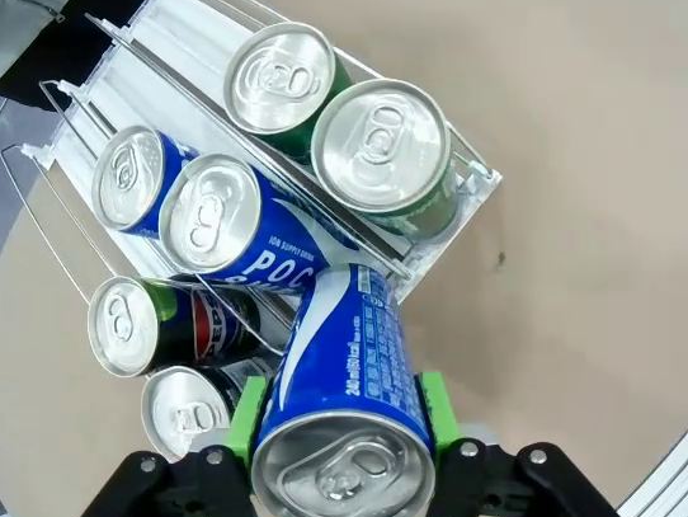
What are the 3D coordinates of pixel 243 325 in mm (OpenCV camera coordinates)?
(-63, 42, 277)

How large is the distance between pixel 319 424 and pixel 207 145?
291mm

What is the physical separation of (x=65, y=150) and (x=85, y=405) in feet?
0.83

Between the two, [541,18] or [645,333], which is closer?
[645,333]

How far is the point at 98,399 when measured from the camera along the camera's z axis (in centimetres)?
37.3

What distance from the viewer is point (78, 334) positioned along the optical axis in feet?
1.26

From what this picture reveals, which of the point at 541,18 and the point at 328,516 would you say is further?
the point at 541,18

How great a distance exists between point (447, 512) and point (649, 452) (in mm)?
263

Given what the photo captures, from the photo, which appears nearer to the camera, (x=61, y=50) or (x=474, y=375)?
(x=474, y=375)

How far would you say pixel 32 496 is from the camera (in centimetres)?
40.3

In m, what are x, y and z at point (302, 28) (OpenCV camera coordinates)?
(-0.018, -0.098, 0.178)

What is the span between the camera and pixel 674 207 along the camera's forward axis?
253 mm

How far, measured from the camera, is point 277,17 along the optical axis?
342 mm

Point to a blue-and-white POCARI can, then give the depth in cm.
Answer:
(342, 384), 11.4 cm

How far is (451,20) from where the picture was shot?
304 mm

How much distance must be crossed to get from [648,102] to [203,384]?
1.093 ft

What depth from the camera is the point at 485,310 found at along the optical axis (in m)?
0.29

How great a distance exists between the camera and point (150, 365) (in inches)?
8.30
